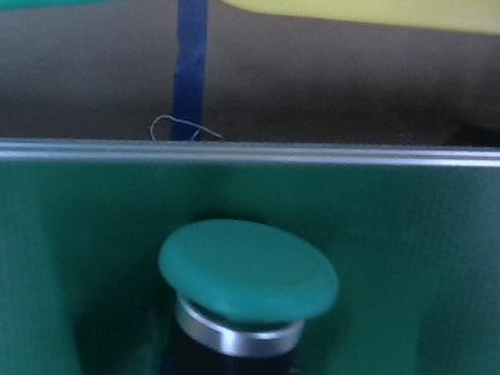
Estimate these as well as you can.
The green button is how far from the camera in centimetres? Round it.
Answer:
14
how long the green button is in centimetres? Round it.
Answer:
4
